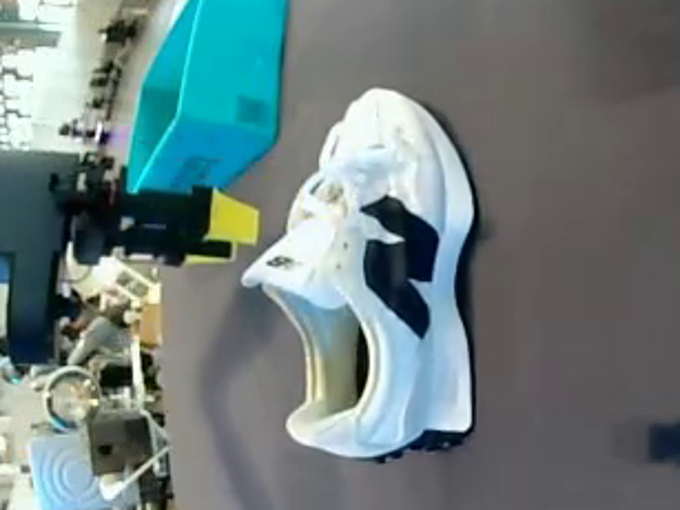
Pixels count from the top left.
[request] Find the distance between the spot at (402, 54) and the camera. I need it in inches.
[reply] 17.0 in
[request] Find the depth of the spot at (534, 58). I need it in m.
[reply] 0.307 m
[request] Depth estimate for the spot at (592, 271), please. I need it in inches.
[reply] 10.0 in
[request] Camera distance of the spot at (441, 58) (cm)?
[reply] 38.6 cm
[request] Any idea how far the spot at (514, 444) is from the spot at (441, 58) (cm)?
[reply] 32.6 cm
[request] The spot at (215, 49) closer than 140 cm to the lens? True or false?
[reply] True
